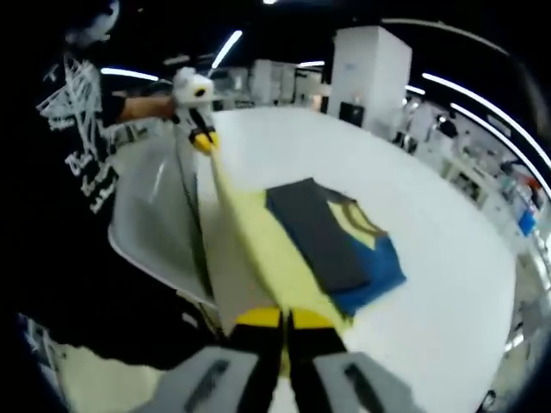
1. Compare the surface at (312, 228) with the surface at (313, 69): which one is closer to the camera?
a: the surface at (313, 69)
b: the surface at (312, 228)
b
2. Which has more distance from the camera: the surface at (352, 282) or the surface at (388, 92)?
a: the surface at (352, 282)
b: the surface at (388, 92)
b
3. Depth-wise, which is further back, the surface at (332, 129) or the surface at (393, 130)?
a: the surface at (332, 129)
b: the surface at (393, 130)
b
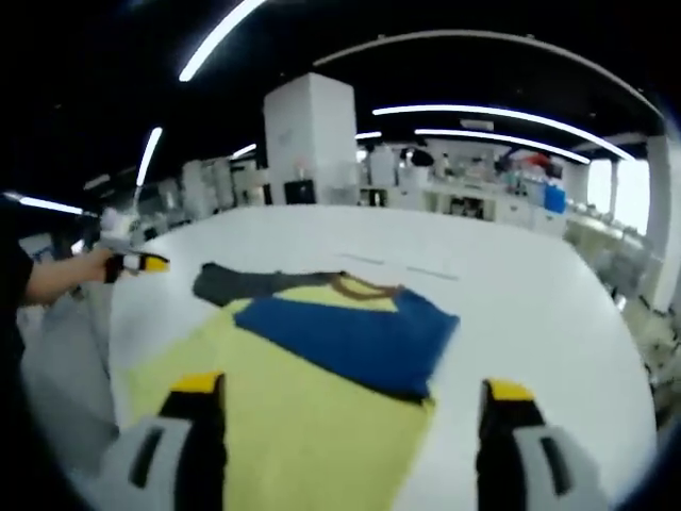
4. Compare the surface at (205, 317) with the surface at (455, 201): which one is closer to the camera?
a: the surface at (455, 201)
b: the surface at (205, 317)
b
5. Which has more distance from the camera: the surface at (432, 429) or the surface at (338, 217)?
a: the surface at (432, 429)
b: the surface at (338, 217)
b
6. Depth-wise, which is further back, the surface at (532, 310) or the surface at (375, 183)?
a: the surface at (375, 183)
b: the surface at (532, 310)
a
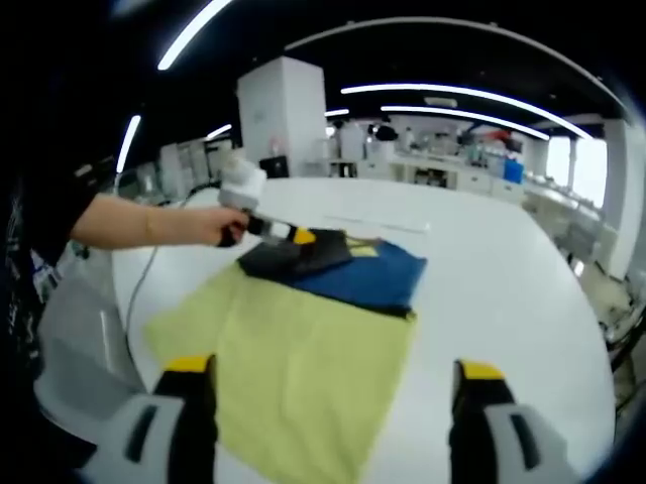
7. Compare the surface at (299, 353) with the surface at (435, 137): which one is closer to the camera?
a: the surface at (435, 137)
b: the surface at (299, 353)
b
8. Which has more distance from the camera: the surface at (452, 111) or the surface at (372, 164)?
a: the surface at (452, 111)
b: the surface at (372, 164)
a
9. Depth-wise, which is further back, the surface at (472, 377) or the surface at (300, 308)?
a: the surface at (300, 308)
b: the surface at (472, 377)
a
